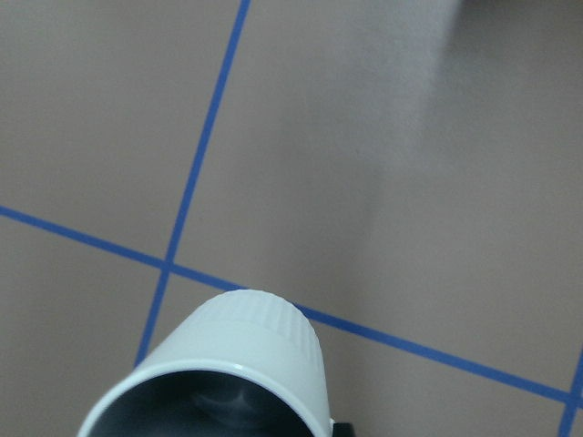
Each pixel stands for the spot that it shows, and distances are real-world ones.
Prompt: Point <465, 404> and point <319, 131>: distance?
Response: 298 millimeters

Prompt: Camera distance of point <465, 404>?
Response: 399 millimeters

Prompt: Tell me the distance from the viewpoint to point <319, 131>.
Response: 419 millimeters

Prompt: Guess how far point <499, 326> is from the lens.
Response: 397 millimeters

